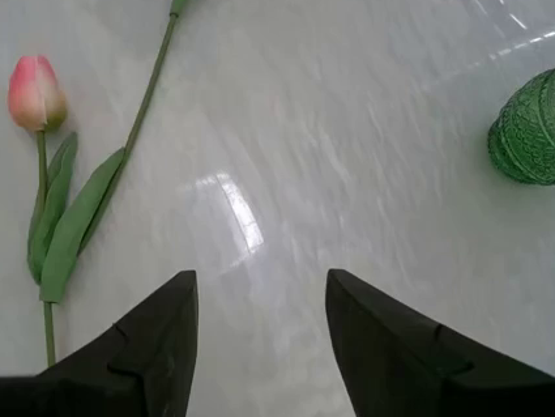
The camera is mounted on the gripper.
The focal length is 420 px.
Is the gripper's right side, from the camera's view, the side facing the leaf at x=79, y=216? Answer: No.
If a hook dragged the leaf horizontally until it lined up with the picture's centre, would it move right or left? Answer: Right.
